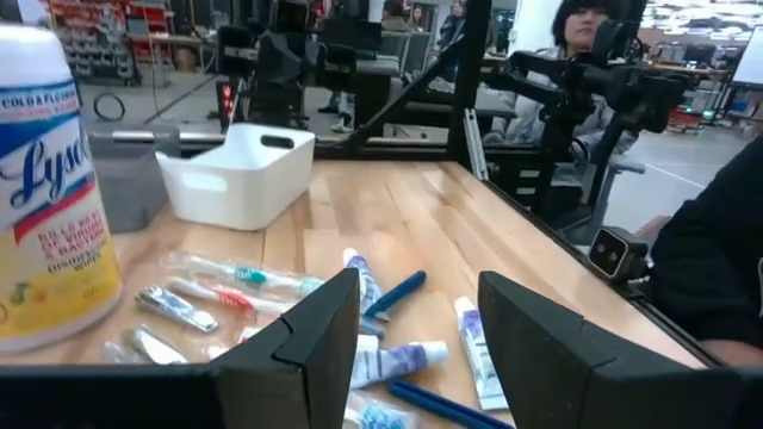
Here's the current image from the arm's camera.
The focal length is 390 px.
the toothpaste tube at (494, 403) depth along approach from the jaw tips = 10.4 centimeters
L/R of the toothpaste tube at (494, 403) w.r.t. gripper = Right
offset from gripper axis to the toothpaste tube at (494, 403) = 6.3 centimeters to the right, 15.0 centimeters down
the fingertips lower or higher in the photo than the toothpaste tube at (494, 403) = Higher
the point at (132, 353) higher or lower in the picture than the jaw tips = Lower
